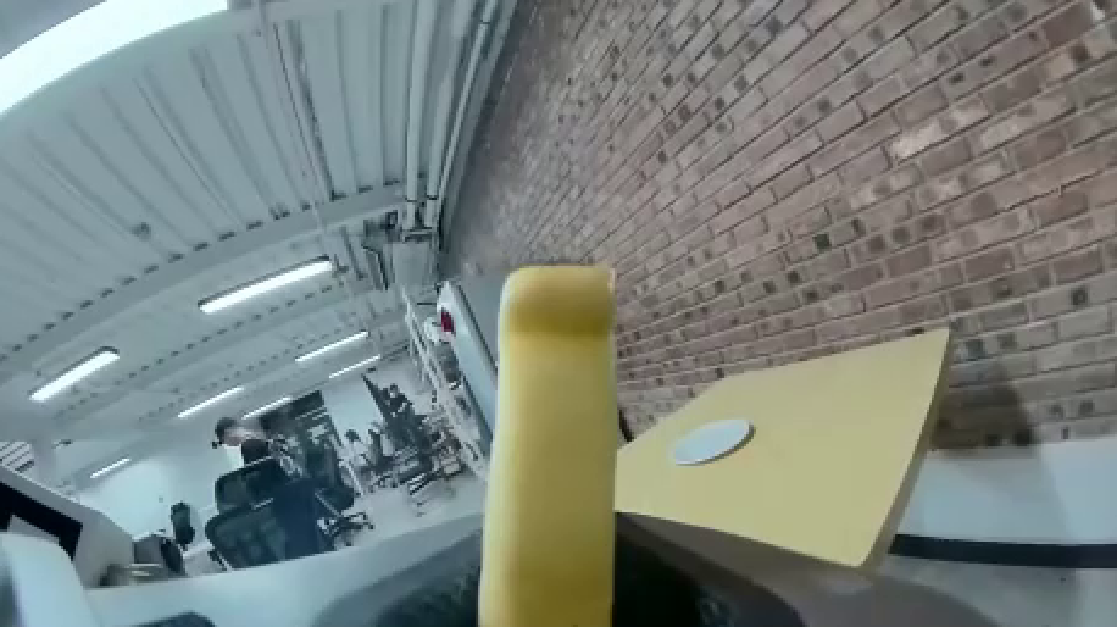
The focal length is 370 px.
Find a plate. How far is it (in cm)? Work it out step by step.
Position in the image: (713, 442)
Edges: (673, 458), (752, 424)
Span in pixels = √((752 − 673)² + (458 − 424)²) = 86 px
Actual span ≈ 15.2 cm
Depth = focal length × actual span / span in pixels = 370 × 15.2 / 86 = 65.4 cm
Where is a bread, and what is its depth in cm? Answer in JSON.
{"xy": [542, 581], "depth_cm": 6.7}
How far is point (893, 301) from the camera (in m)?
0.719
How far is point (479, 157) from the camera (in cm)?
240.5
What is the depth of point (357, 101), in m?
1.964
